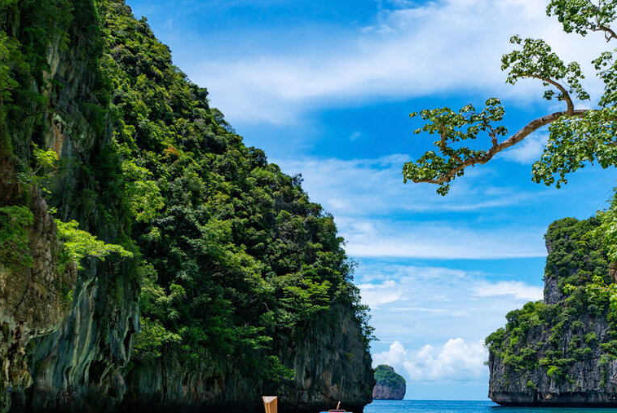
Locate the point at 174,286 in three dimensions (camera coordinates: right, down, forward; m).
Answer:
(-8.19, 4.91, 36.47)

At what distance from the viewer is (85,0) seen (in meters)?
26.0

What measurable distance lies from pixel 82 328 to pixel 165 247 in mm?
12229

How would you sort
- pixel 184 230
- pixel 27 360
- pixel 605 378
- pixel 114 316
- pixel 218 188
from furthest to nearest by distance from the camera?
pixel 605 378 → pixel 218 188 → pixel 184 230 → pixel 114 316 → pixel 27 360

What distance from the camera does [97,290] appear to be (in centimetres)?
2772

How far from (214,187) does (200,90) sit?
50.1 ft

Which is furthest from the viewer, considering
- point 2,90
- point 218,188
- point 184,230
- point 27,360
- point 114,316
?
point 218,188

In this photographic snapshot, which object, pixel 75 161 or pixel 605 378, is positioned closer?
pixel 75 161

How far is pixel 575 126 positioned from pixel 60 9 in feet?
64.7

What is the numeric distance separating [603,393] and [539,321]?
1204cm

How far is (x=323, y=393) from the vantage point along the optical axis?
50.7 metres

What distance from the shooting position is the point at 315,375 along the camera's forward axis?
163ft

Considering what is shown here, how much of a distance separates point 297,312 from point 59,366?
74.4ft

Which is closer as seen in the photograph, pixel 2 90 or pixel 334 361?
pixel 2 90

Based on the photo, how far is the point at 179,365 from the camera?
38.0m

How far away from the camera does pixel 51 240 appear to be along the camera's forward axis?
17151 millimetres

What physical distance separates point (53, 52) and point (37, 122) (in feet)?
10.7

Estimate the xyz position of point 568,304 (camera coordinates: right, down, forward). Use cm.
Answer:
(3305, 1248, 7259)

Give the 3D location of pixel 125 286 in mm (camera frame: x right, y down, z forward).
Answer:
(-8974, 3986, 29410)

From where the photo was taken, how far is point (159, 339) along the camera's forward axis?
34.1 meters

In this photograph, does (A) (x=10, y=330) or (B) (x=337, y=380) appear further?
(B) (x=337, y=380)

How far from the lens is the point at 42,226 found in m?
16.8

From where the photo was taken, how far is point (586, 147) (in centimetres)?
920
